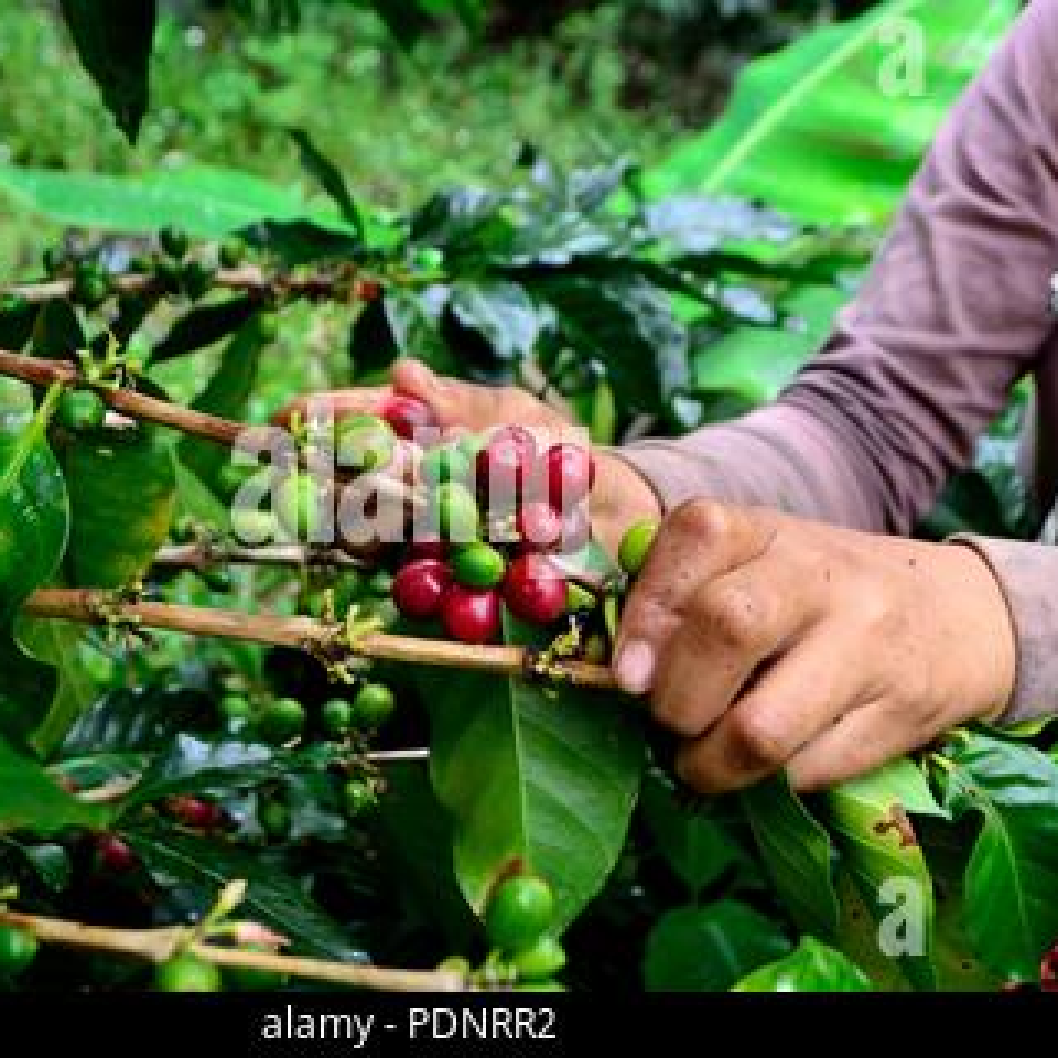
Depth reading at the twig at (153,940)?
approximately 64.2 cm
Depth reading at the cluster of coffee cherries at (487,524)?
approximately 78.9 cm
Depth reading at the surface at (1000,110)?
approximately 111.2 cm
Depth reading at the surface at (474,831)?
approximately 80.2 cm
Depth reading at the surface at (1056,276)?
approximately 106.7 cm
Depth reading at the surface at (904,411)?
approximately 112.5 cm
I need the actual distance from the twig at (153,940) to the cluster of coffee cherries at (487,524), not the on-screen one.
approximately 20.9 cm
